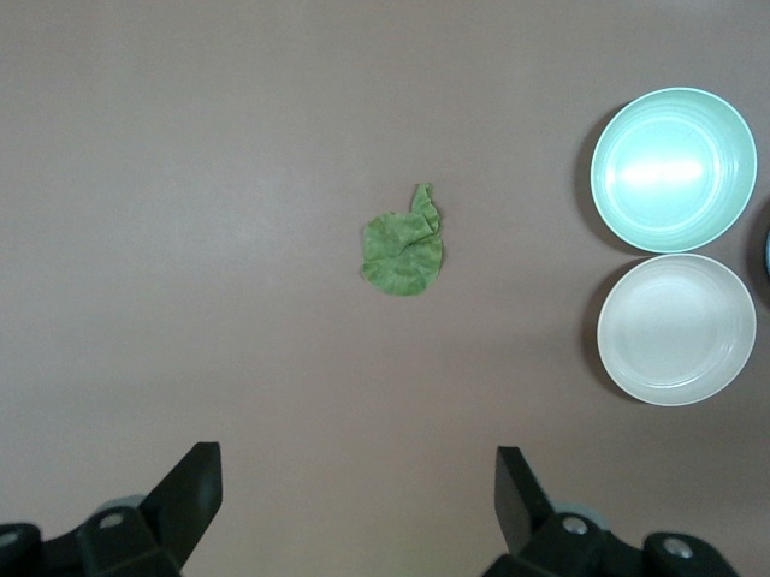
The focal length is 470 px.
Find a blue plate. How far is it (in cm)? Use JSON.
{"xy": [675, 155], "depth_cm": 58.0}
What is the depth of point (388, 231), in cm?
61.1
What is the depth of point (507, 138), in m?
0.594
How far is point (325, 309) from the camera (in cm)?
63.1
